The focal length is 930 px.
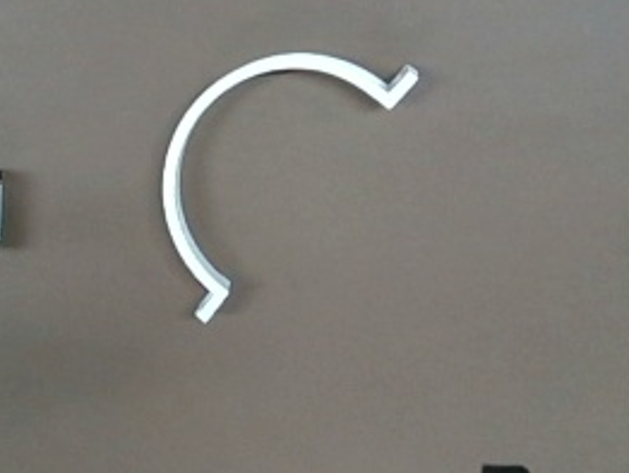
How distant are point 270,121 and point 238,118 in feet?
0.062

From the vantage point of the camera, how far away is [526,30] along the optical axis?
0.552m

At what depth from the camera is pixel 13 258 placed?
0.579 m

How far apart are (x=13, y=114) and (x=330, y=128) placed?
19.4cm

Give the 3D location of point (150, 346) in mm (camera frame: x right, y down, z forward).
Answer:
(-104, 69, 595)

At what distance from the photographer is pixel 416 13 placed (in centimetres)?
54.8

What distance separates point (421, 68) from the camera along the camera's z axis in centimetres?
55.7

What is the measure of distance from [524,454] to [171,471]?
0.227 m

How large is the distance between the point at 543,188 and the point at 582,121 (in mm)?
47

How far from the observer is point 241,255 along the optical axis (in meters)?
0.582

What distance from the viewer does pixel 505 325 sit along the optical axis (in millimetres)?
597

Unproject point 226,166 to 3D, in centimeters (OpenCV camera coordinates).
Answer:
(-5.4, -4.3, 56.8)

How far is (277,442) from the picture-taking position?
0.613 m

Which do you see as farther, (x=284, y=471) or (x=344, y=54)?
(x=284, y=471)

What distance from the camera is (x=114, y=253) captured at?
0.580m

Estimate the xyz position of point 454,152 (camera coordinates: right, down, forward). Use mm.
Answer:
(85, -52, 570)

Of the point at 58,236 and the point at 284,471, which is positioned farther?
the point at 284,471

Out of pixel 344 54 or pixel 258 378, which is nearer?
pixel 344 54

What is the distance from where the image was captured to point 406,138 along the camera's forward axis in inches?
22.31

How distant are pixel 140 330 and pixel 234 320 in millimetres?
60

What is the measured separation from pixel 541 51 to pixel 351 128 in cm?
12.2
